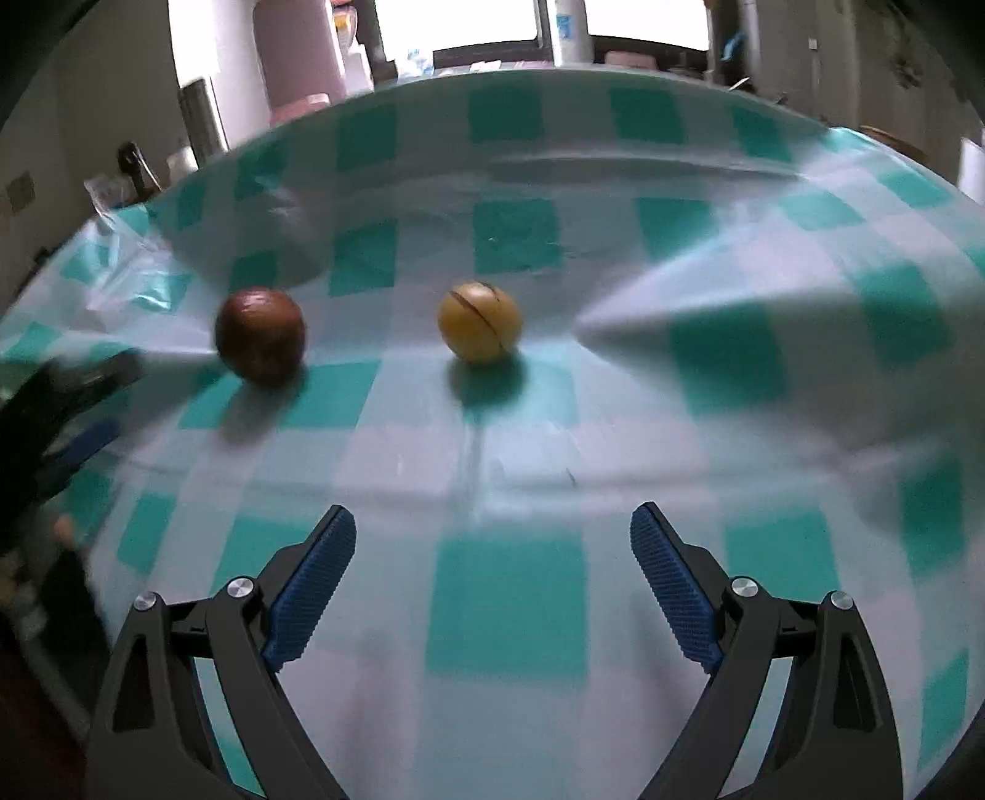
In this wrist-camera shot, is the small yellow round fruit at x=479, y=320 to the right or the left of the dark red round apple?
right
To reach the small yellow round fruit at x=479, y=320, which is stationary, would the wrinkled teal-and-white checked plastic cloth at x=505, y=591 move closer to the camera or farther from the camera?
farther
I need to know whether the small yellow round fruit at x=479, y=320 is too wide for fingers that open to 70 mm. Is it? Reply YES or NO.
NO
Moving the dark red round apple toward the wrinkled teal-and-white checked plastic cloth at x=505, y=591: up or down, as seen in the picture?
down
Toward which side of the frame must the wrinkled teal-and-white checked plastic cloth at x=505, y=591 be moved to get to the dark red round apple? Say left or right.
left
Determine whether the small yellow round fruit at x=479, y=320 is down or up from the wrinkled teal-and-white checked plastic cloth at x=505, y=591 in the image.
up
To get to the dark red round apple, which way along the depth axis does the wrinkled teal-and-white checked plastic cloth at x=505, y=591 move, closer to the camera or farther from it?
farther
